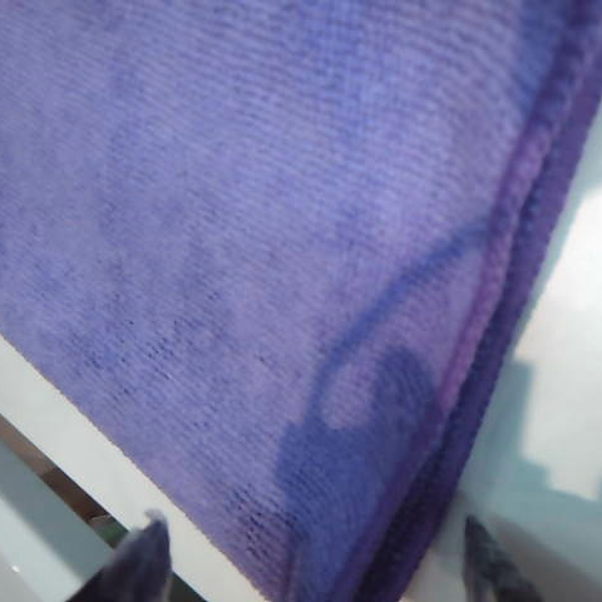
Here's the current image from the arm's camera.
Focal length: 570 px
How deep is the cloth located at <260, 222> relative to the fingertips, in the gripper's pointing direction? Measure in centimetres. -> 4.3 centimetres
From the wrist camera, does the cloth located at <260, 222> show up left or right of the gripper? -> left
